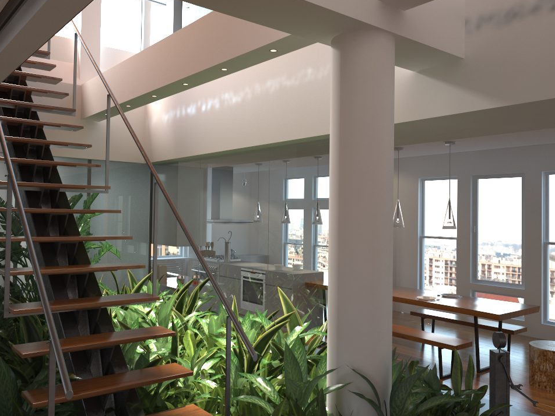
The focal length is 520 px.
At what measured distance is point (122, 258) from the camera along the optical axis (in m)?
6.21

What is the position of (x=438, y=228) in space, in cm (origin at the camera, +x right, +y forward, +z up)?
(269, 865, -34)

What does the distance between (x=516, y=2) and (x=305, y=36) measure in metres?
1.14

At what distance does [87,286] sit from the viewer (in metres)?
3.00

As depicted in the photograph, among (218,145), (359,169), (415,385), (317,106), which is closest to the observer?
(359,169)

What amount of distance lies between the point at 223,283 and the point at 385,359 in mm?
2797

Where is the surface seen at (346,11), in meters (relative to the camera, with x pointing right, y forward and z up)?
(0.31, 2.34, 0.89)

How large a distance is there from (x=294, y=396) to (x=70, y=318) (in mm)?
1259

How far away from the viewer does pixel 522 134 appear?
208 inches

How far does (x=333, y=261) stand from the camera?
2584 mm

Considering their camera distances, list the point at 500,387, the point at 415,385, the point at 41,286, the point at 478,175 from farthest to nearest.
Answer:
1. the point at 478,175
2. the point at 500,387
3. the point at 415,385
4. the point at 41,286

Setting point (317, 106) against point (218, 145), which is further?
point (218, 145)

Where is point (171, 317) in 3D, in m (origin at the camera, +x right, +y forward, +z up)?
(-0.96, 4.70, -1.00)

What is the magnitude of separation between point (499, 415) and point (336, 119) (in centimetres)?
219

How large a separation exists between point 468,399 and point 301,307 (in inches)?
60.6

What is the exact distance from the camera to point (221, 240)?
5.17m

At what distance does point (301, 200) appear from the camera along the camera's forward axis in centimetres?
425

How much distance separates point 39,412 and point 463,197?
7.01m

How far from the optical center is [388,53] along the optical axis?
8.37 ft

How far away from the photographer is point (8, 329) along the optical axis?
15.1ft

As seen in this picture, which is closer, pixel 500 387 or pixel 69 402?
pixel 69 402

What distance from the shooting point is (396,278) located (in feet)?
30.1

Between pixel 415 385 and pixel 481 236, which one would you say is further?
pixel 481 236
